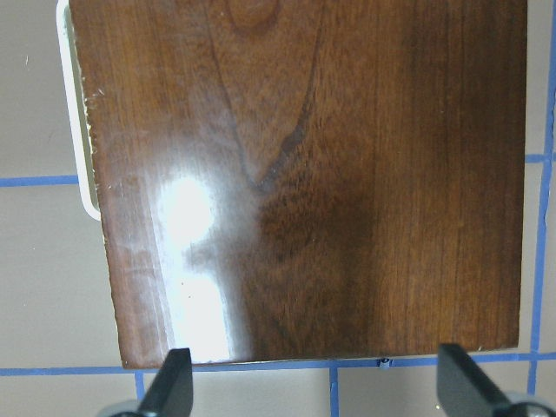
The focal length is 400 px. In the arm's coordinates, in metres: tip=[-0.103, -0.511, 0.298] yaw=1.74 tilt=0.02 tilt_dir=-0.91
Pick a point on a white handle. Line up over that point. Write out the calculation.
White handle: at (75, 114)
Spot straight below the gripper: (304, 283)
Error right in the image ≈ -0.164 m
Error up in the image ≈ 0.113 m
Image right, in the arm's axes = (cos(yaw), sin(yaw)) = (cos(1.74), sin(1.74)) = (-0.168, 0.986)
Image up, in the arm's axes = (-sin(yaw), cos(yaw)) = (-0.986, -0.168)
Move = error right · image right + error up · image up = -0.164 · (-0.168, 0.986) + 0.113 · (-0.986, -0.168) = (-0.084, -0.181) m
New position = tip + move = (-0.103, -0.511) + (-0.084, -0.181) = (-0.187, -0.692) m
Distance to move = √((-0.084)² + (-0.181)²) = 0.200 m
Lined up before the move (within 0.02 m)? 0.200 ≥ 0.02, so no
